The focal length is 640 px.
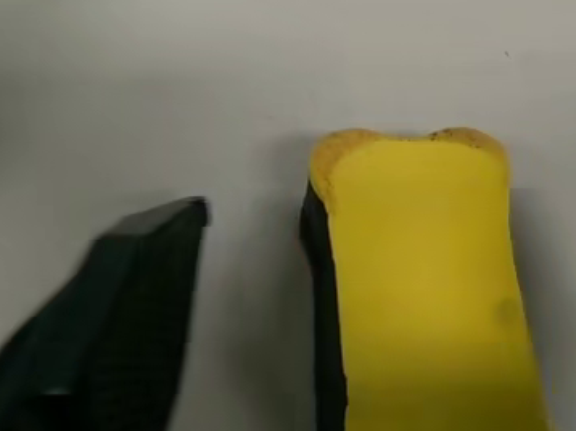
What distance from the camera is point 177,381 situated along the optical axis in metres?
0.092

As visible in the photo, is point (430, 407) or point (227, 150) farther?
point (227, 150)

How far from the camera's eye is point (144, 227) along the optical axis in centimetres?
8.6

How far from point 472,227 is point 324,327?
3.2 cm

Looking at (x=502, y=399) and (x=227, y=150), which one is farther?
(x=227, y=150)

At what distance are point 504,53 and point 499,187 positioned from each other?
0.046 m

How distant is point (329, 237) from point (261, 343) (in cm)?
2.6

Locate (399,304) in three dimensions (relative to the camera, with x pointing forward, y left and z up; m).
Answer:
(0.105, -0.019, -0.015)

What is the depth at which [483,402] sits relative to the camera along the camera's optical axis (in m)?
0.098

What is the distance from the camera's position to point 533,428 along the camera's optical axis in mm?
98

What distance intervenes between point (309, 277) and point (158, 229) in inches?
1.98

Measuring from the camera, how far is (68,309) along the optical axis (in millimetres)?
71

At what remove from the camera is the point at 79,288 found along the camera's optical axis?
7.3 cm

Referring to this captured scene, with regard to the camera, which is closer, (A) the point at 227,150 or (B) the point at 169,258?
(B) the point at 169,258

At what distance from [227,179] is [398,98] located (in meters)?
0.042

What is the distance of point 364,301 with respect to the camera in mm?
106

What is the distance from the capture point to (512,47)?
0.481 feet

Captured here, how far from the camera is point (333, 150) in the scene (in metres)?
0.116

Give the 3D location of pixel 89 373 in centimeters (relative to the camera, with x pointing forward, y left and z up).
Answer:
(6.7, 2.0, -1.6)

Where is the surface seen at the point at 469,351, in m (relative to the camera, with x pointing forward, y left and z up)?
(0.102, -0.029, -0.022)

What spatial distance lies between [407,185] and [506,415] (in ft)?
0.136
